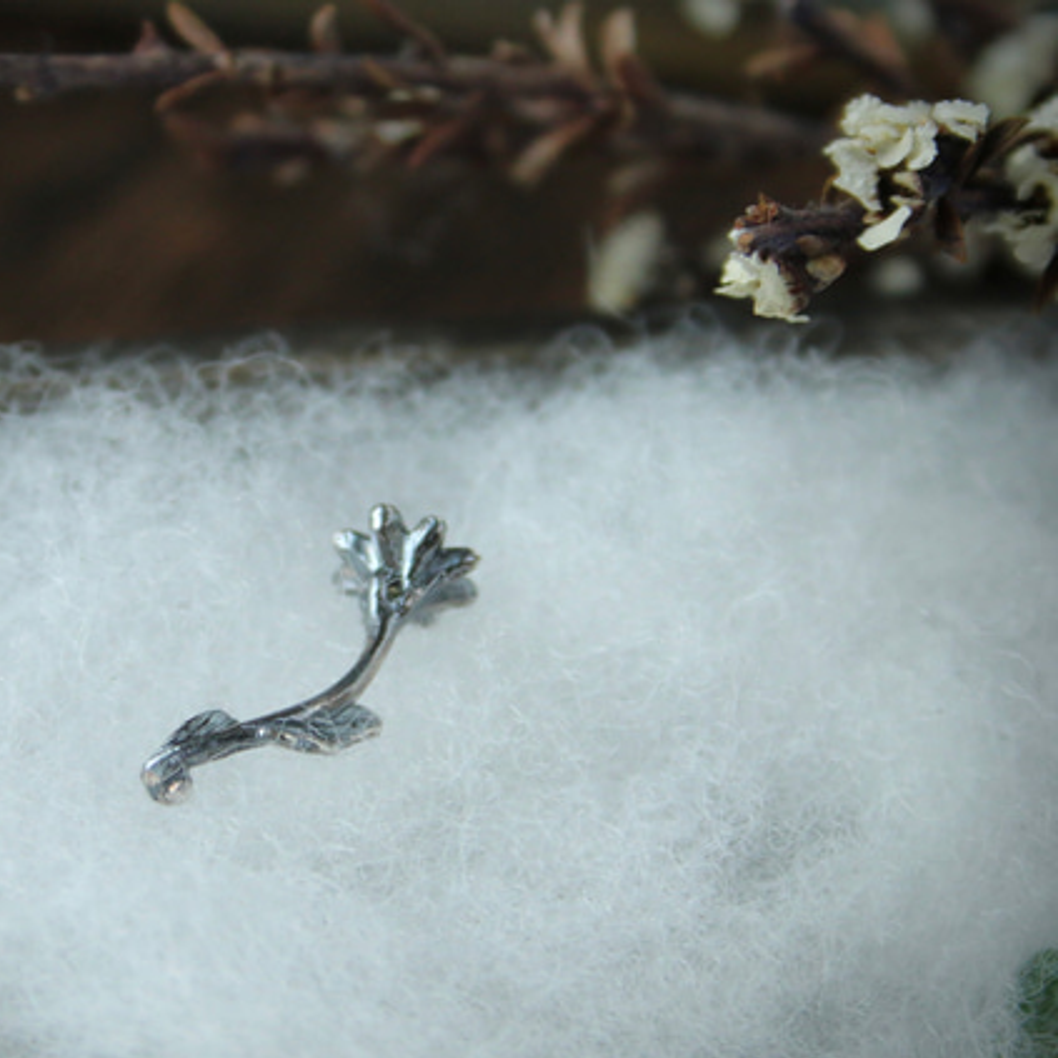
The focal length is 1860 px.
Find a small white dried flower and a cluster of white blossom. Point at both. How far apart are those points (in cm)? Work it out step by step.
Small white dried flower: pixel (896, 143), depth ≈ 11.6 cm
Cluster of white blossom: pixel (879, 188), depth ≈ 11.8 cm
Difference in the image plane ≈ 0.3 cm
Depth difference = 11.8 − 11.6 = 0.2 cm
Distance = √(difference in the image plane² + depth difference²) = √(0.3² + 0.2²) = 0.4 cm
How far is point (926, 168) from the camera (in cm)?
11.8
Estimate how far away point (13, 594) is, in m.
0.127
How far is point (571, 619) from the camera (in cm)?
12.6
